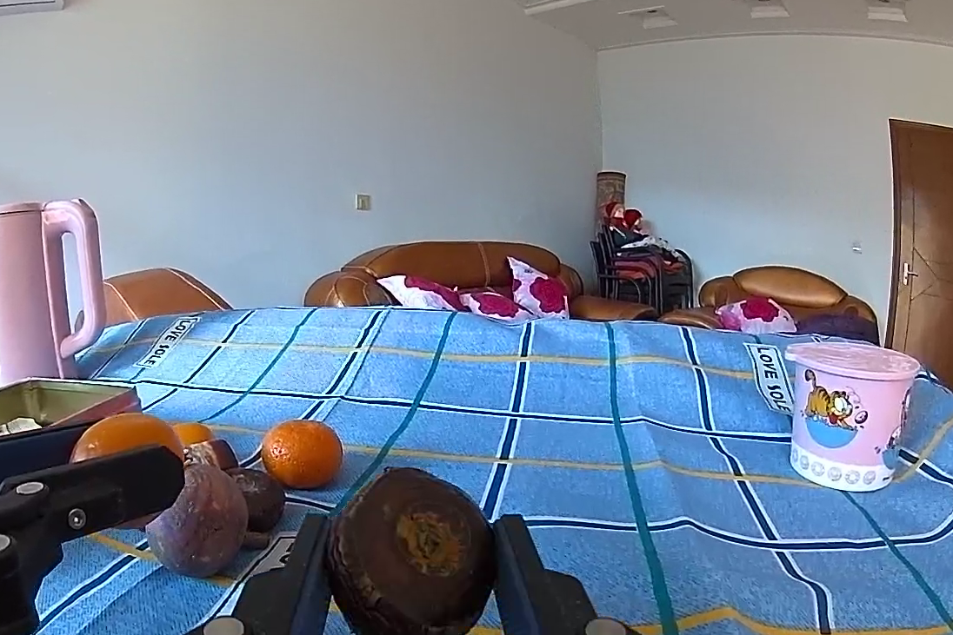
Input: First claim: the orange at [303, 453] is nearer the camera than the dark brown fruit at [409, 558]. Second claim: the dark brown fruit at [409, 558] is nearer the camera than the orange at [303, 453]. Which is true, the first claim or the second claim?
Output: The second claim
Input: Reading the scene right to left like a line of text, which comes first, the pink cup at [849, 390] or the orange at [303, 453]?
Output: The pink cup
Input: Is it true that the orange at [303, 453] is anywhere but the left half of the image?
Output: No
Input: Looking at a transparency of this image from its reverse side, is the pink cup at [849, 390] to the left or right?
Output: Left
